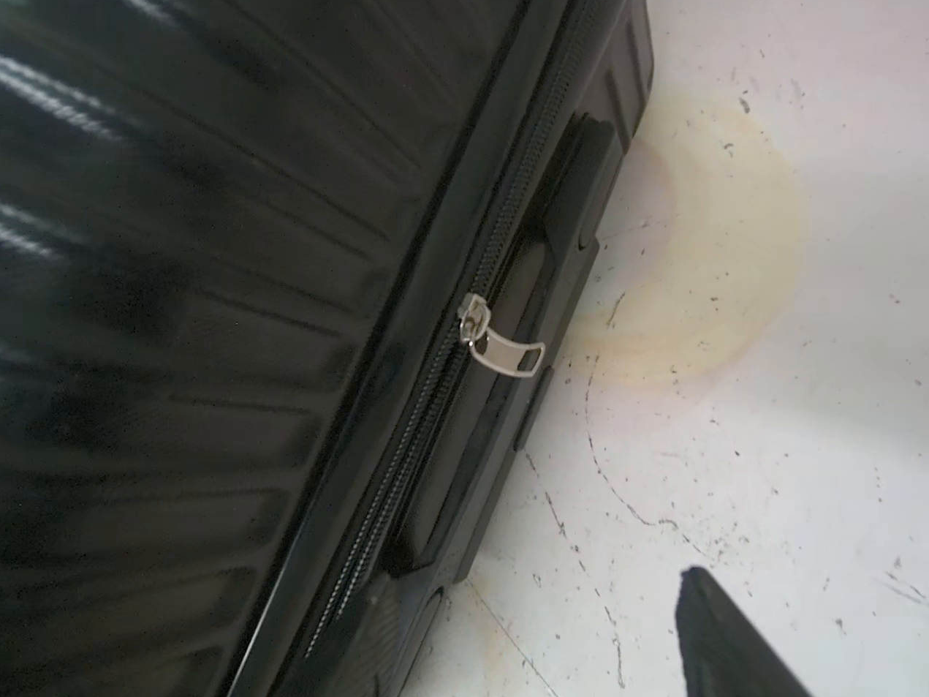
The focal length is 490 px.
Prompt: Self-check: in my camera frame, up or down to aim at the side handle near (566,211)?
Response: In the wrist camera frame, the gripper points at the side handle near (566,211) by going up.

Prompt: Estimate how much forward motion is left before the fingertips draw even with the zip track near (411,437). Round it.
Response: Counting only the direction the gripper points, the zip track near (411,437) is ahead of the jaw tips by 5 cm.

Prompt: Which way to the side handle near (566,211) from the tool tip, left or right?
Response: To center on the side handle near (566,211), the arm must translate right.

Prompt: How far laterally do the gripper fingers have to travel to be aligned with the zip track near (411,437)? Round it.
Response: With respect to the gripper tips, the lateral displacement of the zip track near (411,437) is 4 cm left.

